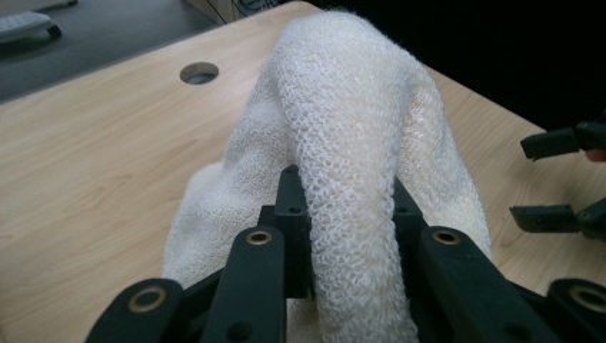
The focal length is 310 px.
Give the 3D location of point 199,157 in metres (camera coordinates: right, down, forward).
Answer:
(-0.104, -0.014, 0.311)

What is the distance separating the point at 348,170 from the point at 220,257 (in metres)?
0.068

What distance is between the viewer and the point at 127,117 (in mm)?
343

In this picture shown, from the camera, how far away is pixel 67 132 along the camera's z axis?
1.073 ft

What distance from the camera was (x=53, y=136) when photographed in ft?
1.058

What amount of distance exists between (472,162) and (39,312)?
39.4 centimetres

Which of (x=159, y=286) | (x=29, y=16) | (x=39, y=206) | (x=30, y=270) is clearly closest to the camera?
(x=159, y=286)

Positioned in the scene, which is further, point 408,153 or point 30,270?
point 30,270

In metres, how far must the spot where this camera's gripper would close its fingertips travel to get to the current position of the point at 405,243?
0.038

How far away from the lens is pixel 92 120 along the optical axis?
0.339 m

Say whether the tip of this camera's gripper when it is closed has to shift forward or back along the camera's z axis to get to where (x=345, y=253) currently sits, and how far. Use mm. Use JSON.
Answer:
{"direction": "back", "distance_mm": 37}

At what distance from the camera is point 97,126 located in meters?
0.334

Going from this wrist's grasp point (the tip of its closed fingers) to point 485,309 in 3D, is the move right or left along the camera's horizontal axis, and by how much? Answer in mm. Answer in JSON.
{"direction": "right", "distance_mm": 21}

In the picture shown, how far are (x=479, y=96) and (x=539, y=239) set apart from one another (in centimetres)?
19.5

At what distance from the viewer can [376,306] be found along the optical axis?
0.237ft

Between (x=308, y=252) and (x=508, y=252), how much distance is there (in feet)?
0.828

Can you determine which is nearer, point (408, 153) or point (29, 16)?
point (408, 153)

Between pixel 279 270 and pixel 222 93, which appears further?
pixel 222 93

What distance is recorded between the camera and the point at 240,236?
7.3 centimetres

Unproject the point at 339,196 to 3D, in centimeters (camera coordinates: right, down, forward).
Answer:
(0.9, 0.6, 8.1)

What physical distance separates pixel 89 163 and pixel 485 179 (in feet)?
1.287

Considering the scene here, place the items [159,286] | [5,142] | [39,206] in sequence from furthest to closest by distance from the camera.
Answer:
[5,142]
[39,206]
[159,286]

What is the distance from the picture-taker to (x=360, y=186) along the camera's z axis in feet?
0.267

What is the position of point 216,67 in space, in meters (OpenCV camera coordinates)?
(-0.114, -0.136, 0.406)

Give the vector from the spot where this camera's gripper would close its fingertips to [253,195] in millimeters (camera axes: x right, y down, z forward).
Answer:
(-30, 2, 12)

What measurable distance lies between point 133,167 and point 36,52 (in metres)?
1.649

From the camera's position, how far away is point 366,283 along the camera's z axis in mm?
73
